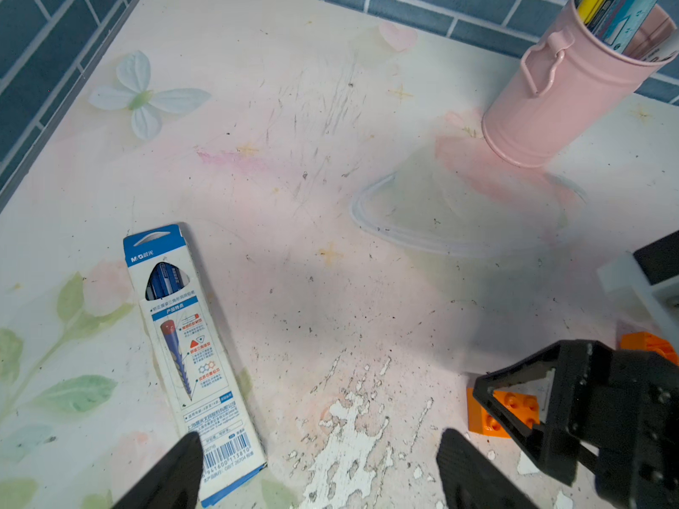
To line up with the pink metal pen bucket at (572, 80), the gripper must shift right.
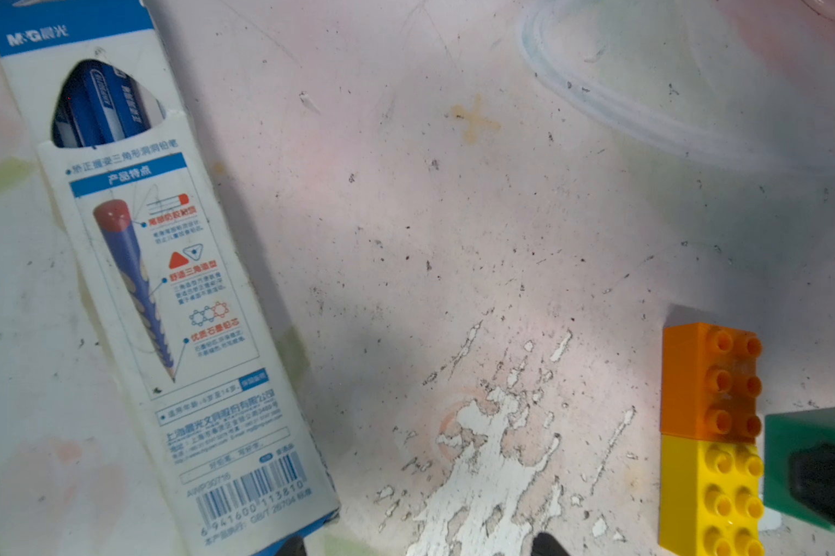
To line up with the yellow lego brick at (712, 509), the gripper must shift right.
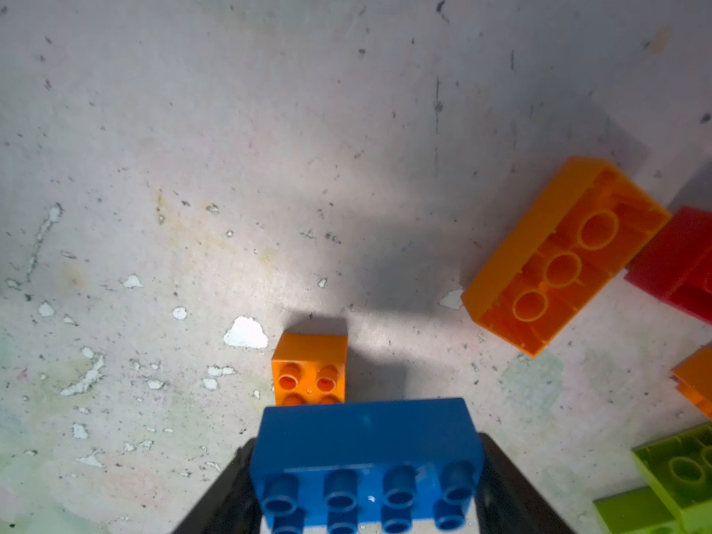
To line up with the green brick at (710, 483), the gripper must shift right.
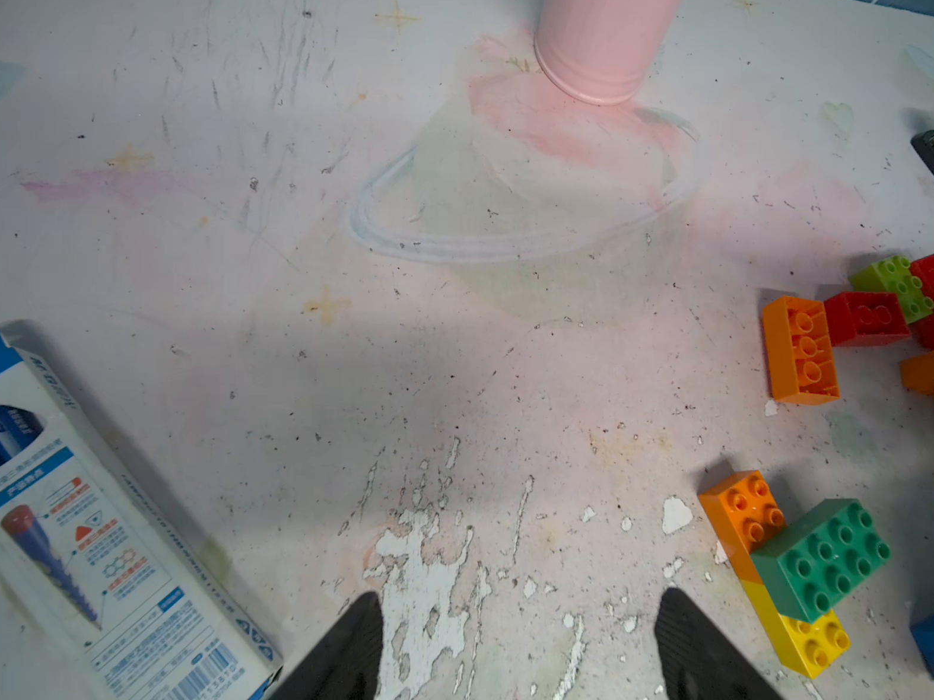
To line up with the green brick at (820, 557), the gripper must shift right.
